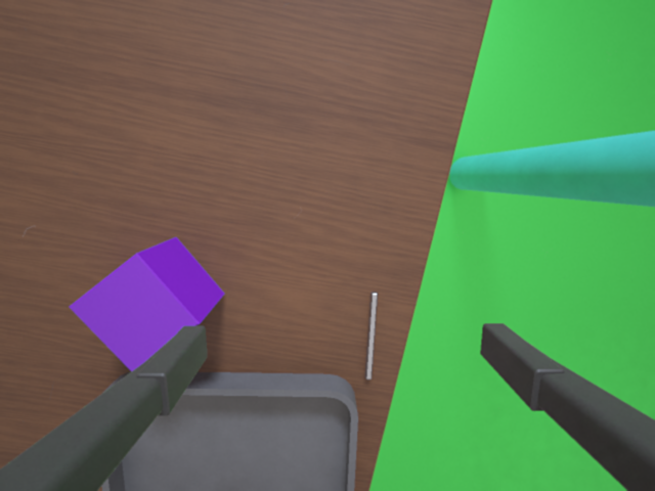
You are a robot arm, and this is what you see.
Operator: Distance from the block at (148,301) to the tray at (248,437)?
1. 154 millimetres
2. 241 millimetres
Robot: 1.
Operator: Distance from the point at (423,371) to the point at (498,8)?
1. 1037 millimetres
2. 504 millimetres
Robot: 1.
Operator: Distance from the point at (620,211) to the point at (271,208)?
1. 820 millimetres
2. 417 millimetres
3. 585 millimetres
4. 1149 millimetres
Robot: 4.
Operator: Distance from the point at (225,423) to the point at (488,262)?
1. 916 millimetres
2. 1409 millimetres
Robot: 1.
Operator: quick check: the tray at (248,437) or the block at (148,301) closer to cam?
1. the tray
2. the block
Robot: 2.
